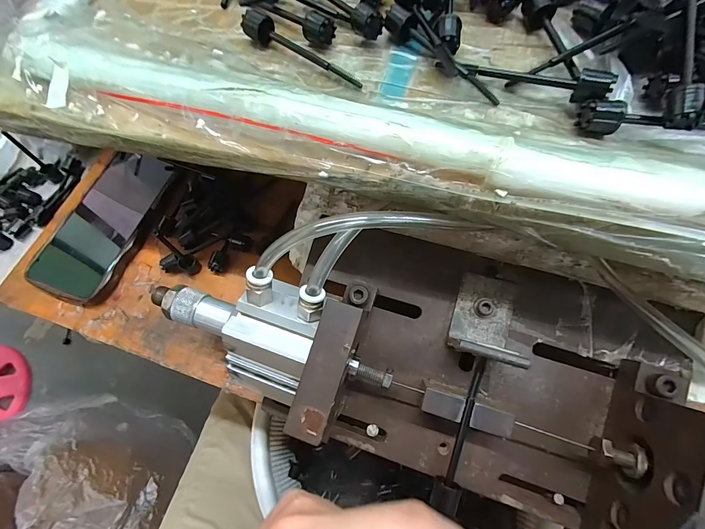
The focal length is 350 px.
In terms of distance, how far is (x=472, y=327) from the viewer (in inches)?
8.96

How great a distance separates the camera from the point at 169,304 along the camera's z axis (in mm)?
217

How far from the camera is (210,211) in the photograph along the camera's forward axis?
31.9 cm

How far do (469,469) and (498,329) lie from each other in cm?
9.0

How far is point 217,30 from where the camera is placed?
230mm

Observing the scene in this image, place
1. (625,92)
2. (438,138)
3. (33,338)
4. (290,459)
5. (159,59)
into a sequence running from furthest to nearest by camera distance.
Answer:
(33,338) > (290,459) > (159,59) > (625,92) > (438,138)

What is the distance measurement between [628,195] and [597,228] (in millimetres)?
17

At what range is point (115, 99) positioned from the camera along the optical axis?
202 millimetres

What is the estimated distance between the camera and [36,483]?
0.443 metres

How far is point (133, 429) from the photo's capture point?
1.932ft

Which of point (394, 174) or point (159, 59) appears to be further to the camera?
point (159, 59)

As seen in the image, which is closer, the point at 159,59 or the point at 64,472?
the point at 159,59

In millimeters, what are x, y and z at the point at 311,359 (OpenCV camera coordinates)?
(-21, 48, 172)

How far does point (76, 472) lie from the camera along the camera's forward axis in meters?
0.462

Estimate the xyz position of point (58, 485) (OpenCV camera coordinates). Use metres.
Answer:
(-0.402, 0.302, 0.446)

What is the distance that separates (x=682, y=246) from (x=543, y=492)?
0.529ft

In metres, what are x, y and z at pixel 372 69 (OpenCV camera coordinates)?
(0.011, -0.114, 0.209)

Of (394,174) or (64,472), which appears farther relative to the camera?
(64,472)

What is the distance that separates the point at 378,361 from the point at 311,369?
7.6cm

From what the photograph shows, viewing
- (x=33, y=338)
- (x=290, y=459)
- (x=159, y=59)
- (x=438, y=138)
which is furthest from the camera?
(x=33, y=338)

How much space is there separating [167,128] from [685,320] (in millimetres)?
326

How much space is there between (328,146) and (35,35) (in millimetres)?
205

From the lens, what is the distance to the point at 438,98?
19.7 cm
